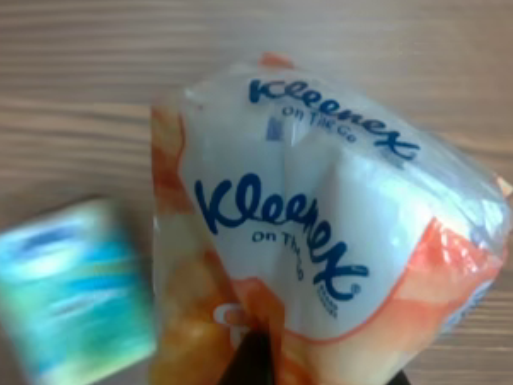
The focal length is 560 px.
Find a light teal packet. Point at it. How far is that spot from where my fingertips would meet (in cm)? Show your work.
Where the fingertips would meet: at (308, 364), depth ≈ 9.5 cm
Light teal packet: at (57, 268), depth ≈ 23.6 cm
Forward = object depth − fingertip depth = 23.6 − 9.5 = 14.1 cm
Right of the fingertips ≈ -10.9 cm
Down from the fingertips ≈ 0.9 cm
Total distance = √(forward² + right² + down²) = √(14.1² + (-10.9)² + 0.9²) = 17.8 cm
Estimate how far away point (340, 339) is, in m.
0.071
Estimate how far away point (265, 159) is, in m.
0.079
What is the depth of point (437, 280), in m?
0.074
